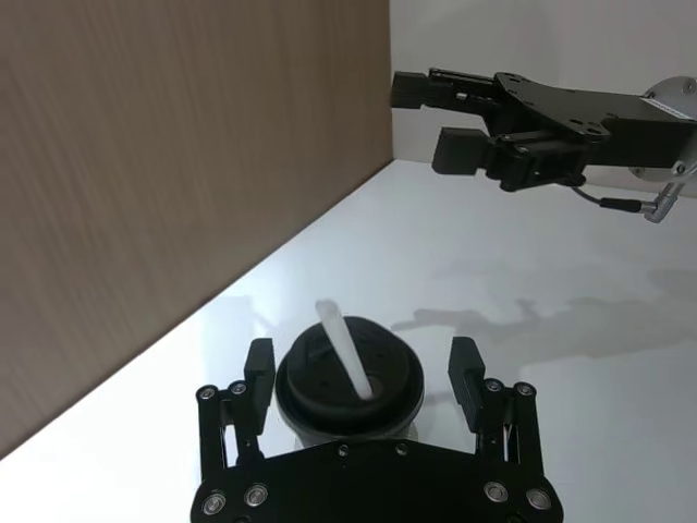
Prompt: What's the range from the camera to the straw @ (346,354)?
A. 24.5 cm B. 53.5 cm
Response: A

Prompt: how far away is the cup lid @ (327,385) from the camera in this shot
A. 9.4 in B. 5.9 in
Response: A

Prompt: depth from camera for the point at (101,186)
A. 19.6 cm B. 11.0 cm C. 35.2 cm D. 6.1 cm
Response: C

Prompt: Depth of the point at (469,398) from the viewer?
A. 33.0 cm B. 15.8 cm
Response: B

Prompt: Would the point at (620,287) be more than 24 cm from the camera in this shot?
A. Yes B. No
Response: A

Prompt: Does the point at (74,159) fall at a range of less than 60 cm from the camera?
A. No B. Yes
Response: B

